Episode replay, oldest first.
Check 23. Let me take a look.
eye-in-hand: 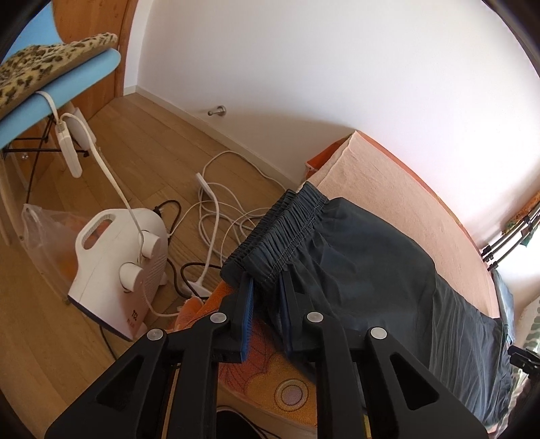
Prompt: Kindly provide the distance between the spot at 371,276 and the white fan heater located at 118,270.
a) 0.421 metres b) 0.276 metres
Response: b) 0.276 metres

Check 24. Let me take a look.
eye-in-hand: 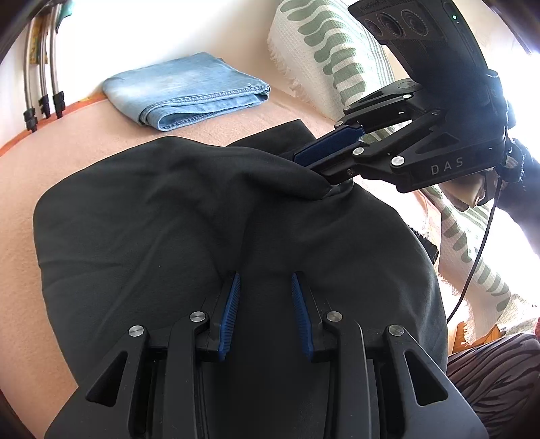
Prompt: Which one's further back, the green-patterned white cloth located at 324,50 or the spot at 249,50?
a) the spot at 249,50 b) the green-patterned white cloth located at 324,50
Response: a) the spot at 249,50

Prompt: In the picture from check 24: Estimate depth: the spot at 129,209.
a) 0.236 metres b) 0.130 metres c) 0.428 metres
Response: b) 0.130 metres

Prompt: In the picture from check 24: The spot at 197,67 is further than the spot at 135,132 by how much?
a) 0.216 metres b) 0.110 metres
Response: b) 0.110 metres

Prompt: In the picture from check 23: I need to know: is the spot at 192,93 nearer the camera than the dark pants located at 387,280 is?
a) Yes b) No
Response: b) No

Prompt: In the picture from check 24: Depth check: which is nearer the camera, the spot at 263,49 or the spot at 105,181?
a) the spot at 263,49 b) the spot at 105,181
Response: b) the spot at 105,181

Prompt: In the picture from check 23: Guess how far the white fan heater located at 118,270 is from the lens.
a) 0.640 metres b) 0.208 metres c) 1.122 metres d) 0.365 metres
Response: b) 0.208 metres

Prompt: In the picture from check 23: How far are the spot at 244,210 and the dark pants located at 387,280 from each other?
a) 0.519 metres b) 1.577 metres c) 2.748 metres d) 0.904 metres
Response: a) 0.519 metres

